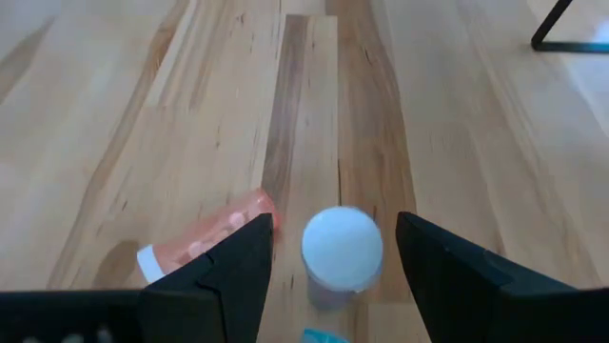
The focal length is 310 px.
Is the camera closer to pixel (33, 89) than to pixel (87, 157)? Answer yes or no. no
Is the camera closer to pixel (459, 173) than to the fallen pink bottle at pixel (206, 237)? Answer yes or no. no
Is the camera closer to pixel (128, 223) than to pixel (434, 97)? Answer yes or no. yes
